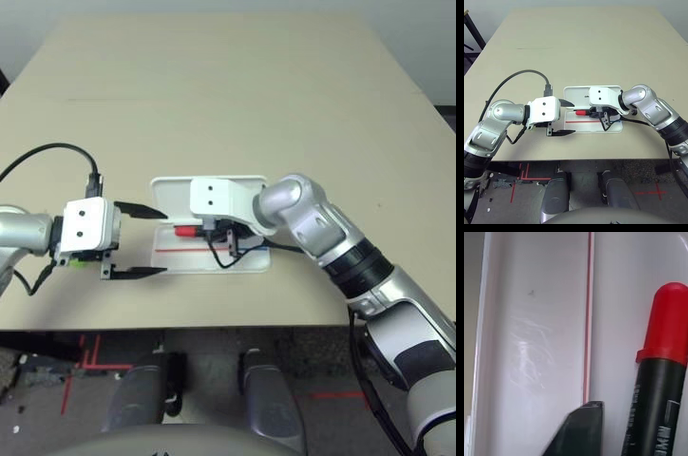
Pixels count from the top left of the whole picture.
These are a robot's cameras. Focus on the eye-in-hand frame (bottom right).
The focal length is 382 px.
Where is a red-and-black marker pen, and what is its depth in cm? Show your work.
Pixel: (653, 413)
Edges: (628, 421), (675, 429)
Span in the image = sqrt((675 - 628)^2 + (429 - 421)^2) = 48 px
True span ≈ 1.6 cm
Depth = focal length * true span / span in the image = 382 * 1.6 / 48 = 12.7 cm
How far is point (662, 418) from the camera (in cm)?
12.6
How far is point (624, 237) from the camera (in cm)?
15.3
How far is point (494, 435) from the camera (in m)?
0.135
